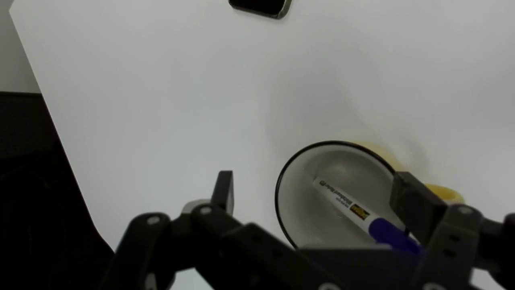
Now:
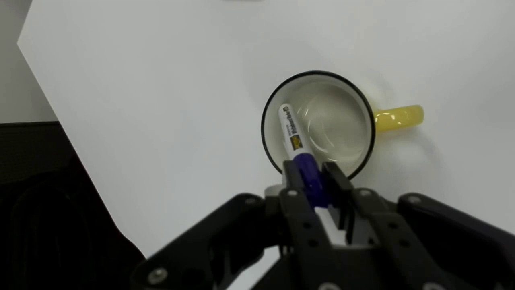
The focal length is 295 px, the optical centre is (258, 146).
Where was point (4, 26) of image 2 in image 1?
out of view
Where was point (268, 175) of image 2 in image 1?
[258, 210]
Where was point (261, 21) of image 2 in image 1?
[274, 46]
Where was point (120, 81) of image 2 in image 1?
[113, 76]
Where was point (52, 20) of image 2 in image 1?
out of view
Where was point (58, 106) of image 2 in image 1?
[44, 87]
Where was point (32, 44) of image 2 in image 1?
[22, 14]
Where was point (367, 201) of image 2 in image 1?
on the gripper
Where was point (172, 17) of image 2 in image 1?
[177, 19]
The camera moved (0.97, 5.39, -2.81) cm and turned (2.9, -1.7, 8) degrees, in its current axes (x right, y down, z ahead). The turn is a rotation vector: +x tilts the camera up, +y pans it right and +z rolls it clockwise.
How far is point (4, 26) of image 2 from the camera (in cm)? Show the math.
Same point in image 1: out of view, so can't triangulate
Depth by eye ≈ 77.1 cm
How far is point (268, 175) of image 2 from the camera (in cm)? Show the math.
Same point in image 1: (258, 210)
Lens distortion: small
With the camera's turn undone = (258, 210) rotated by (-2.9, 1.7, -8) degrees = (277, 225)
Parallax in y = 225 − 175 = 50 px
Pixels from centre = 225 − 146 = 79 px
Depth = (focal length × move down − pixels from centre × move ahead) / parallax = (295 × 5.39 − 79 × (-2.81)) / 50 = (1590.05 − (-221.99)) / 50 = 1812.04 / 50 = 36.2 cm
